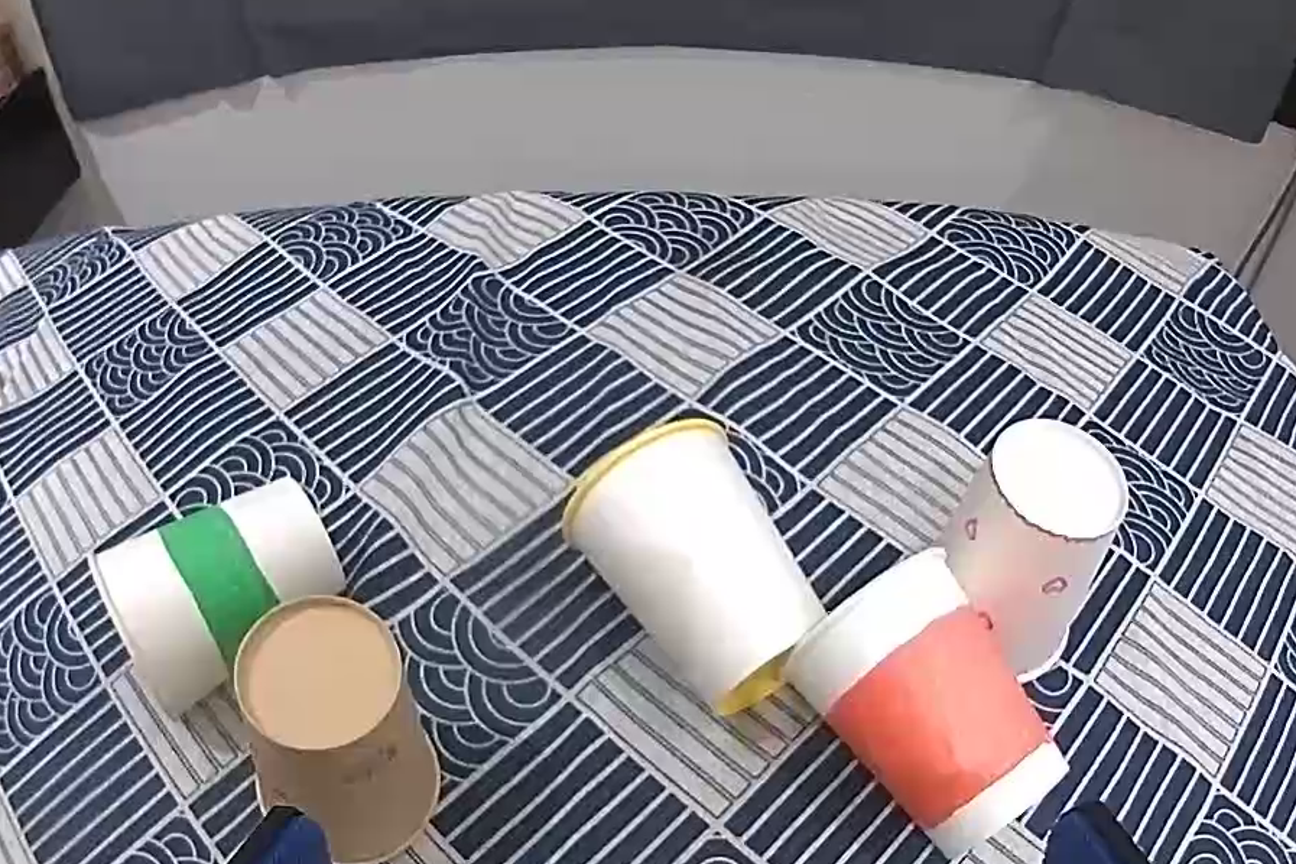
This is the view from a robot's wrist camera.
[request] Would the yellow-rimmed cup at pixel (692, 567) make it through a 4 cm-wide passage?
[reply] No
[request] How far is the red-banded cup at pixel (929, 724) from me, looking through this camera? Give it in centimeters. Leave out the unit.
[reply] 27.0
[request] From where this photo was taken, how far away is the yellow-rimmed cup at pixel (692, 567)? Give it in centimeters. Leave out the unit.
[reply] 30.1
